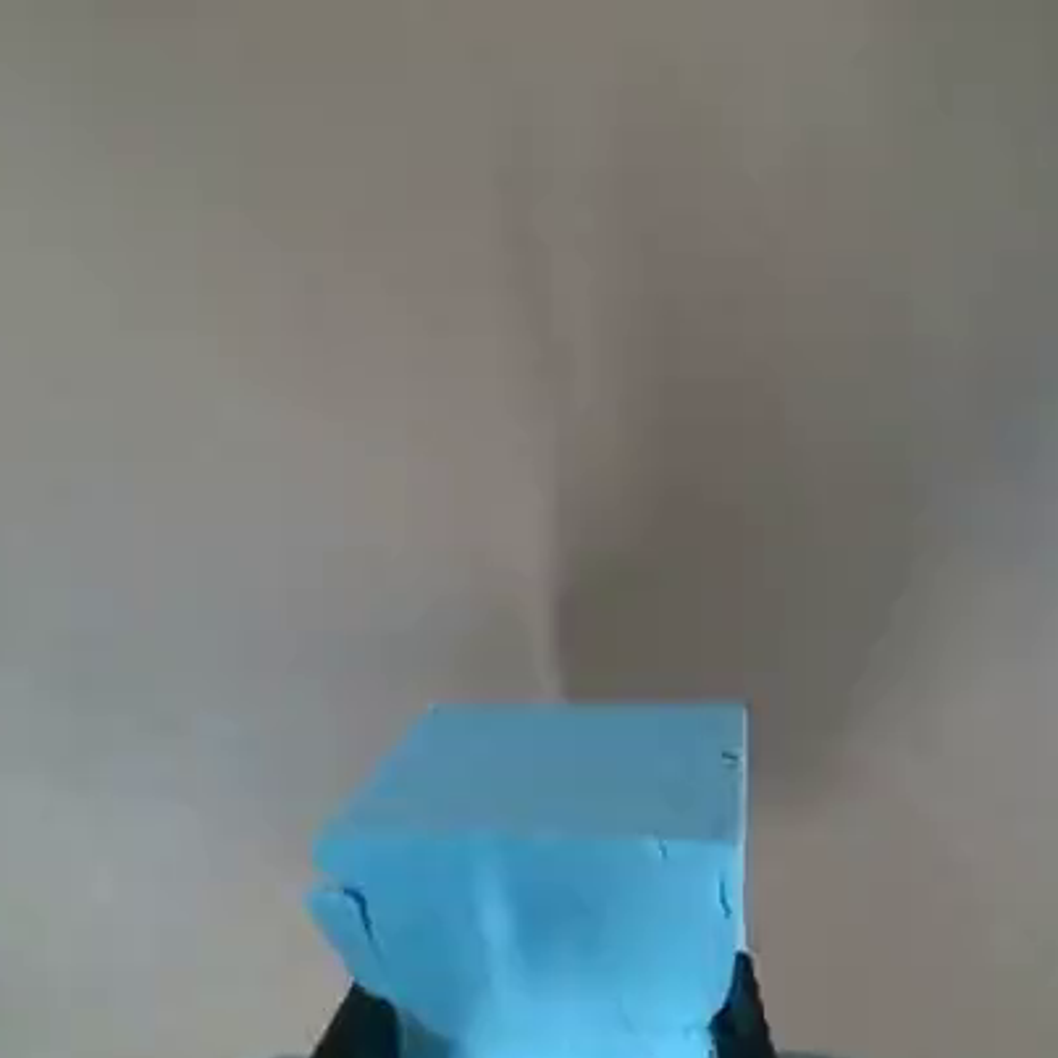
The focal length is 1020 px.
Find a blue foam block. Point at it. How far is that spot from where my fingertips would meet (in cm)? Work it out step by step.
Where the fingertips would meet: pixel (564, 990), depth ≈ 15.6 cm
Blue foam block: pixel (531, 880), depth ≈ 12.5 cm
Ahead = object depth - fingertip depth = 12.5 - 15.6 = -3.1 cm
Right of the fingertips ≈ -0.2 cm
Down from the fingertips ≈ -2.4 cm
Distance = √(ahead² + right² + down²) = √((-3.1)² + (-0.2)² + (-2.4)²) = 3.9 cm
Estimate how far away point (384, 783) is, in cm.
13.7
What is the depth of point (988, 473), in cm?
23.2
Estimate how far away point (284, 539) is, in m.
0.23
